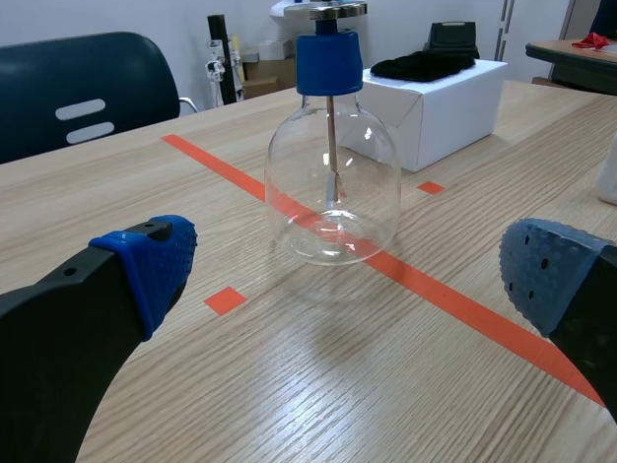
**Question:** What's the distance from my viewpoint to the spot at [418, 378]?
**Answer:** Approx. 19.4 cm

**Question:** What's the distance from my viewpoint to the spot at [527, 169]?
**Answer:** Approx. 38.3 cm

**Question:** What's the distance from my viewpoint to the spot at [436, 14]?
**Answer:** Approx. 260.6 cm

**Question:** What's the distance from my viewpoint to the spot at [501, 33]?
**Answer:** Approx. 237.1 cm

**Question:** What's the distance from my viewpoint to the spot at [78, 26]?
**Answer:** Approx. 146.8 cm

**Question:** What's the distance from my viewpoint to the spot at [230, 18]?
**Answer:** Approx. 233.6 cm

